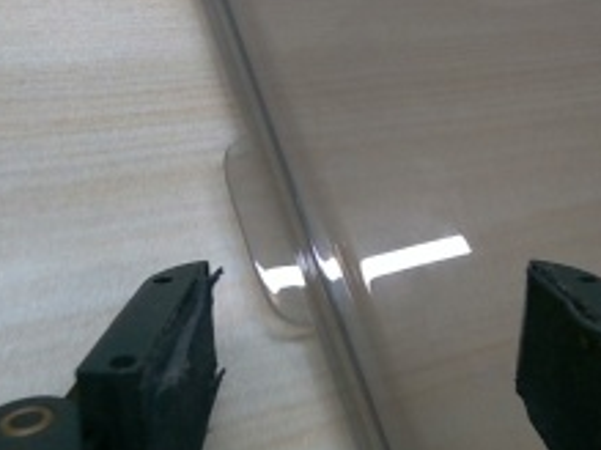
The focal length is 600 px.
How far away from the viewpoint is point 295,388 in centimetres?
14.6

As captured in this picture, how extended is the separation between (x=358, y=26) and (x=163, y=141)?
0.076 metres

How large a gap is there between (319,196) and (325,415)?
60 mm

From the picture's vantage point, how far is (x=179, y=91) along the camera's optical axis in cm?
17.2

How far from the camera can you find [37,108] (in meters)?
0.160

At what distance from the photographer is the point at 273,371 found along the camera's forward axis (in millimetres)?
147

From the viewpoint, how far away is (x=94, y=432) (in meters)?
0.064

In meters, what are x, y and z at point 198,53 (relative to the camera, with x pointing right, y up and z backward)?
(-0.029, 0.050, -0.178)

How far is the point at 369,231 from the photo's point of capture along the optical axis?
16.6 centimetres

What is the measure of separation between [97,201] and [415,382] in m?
0.094

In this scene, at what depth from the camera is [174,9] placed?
182 mm

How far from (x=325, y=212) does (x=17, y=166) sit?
0.261 feet

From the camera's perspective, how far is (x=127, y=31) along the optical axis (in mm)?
176

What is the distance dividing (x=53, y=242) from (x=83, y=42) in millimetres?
60

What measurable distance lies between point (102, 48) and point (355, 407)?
12.0 cm

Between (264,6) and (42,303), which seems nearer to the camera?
(42,303)

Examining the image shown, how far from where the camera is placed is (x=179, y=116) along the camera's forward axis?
0.169 m

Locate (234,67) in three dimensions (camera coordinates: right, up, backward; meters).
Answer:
(-0.019, 0.046, -0.179)

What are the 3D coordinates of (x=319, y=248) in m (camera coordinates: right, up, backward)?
(0.005, -0.006, -0.161)
